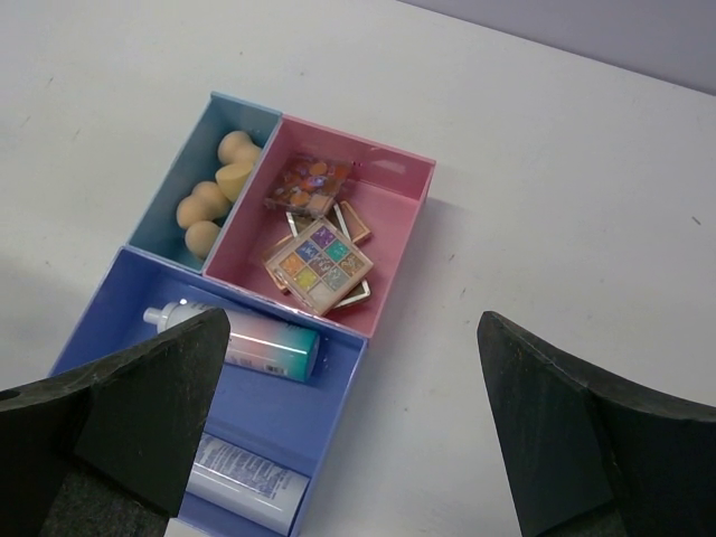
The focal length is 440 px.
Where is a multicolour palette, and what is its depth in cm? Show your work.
Position in the image: (319, 265)
Edge pixels: (293, 293), (347, 238)
Size in pixels = sqrt((347 - 293)^2 + (293 - 238)^2) = 77 px
Actual size: about 7.0 cm
Depth = focal length * actual size / size in pixels = 440 * 7.0 / 77 = 40.0 cm
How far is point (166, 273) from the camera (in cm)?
41.8
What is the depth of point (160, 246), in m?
0.41
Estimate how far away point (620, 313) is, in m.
0.42
